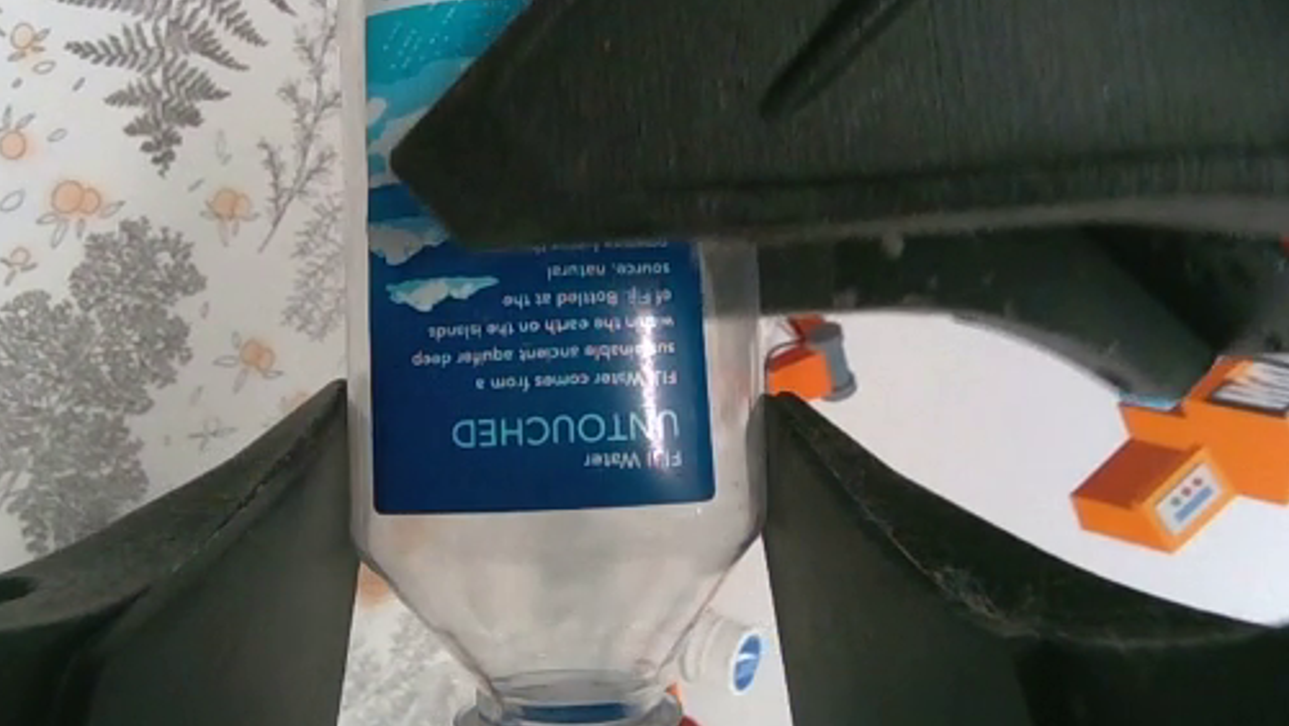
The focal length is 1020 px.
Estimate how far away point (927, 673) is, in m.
0.075
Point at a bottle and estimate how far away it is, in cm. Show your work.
Position in the image: (559, 477)
Edge pixels: (350, 300), (754, 289)
Apparent span = √((754 − 350)² + (300 − 289)²) = 404 px
Real span ≈ 5.0 cm
Depth = focal length × real span ÷ apparent span = 1020 × 5.0 ÷ 404 = 12.6 cm
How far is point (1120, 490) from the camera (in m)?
0.662
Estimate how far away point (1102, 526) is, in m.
0.659
